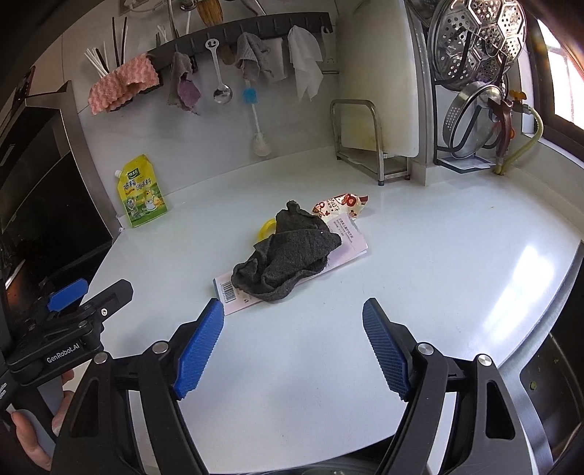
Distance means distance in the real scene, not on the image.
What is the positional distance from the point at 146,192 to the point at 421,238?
0.621 metres

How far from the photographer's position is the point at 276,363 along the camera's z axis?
0.181m

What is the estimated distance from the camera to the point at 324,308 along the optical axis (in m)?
0.220

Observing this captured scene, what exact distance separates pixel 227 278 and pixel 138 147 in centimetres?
47.5

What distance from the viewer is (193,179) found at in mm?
532

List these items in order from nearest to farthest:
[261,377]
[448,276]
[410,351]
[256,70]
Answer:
1. [410,351]
2. [261,377]
3. [448,276]
4. [256,70]

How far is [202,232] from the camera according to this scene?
1.298 ft

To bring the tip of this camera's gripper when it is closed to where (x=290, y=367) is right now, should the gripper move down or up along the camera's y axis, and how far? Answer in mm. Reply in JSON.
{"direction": "down", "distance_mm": 66}

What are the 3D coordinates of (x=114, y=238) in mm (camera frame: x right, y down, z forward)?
(-502, -31, 481)

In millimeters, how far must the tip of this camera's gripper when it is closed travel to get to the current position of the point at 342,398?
91

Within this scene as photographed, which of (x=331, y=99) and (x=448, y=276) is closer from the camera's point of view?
(x=448, y=276)

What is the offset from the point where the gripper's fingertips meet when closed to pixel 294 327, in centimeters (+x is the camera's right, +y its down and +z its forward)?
(0.0, 3.9, 8.0)

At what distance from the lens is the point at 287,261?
0.754ft

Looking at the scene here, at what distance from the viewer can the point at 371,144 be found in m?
0.392

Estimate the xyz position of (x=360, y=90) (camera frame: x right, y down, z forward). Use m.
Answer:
(0.138, -0.324, 0.360)

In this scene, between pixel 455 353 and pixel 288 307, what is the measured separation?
0.175 meters

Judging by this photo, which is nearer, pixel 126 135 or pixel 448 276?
pixel 448 276

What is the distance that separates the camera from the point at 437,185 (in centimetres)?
37.5

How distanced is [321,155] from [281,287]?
467 mm

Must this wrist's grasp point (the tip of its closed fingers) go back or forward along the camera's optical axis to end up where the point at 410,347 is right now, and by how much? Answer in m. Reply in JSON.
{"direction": "back", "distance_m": 0.057}

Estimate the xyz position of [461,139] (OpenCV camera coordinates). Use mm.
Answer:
(294, -191, 273)

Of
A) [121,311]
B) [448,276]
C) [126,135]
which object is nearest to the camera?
[448,276]

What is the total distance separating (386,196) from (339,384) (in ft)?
1.065

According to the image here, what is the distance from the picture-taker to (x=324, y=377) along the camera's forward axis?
163 millimetres

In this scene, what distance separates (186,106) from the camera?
0.352 metres

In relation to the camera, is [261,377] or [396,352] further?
[261,377]

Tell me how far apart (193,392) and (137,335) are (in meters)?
0.126
